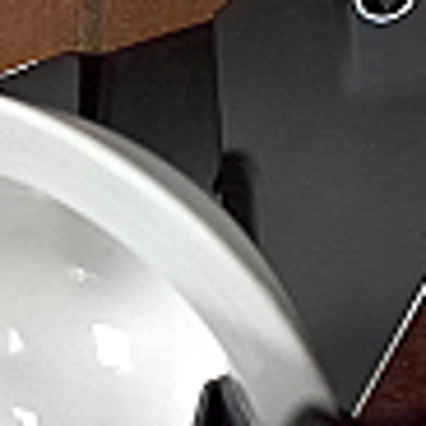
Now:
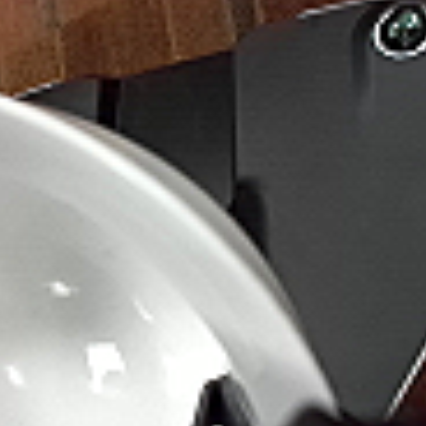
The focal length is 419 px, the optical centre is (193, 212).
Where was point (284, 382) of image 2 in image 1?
on the gripper
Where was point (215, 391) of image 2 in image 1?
on the gripper
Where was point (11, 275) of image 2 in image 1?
out of view
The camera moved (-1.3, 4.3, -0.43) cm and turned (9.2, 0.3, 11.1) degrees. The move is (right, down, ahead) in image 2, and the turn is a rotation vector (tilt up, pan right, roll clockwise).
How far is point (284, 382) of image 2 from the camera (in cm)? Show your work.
Same point in image 1: it moves with the camera, so can't triangulate
Depth by eye ≈ 10.7 cm
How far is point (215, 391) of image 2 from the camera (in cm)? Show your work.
Same point in image 1: it moves with the camera, so can't triangulate
Depth by eye ≈ 11.8 cm
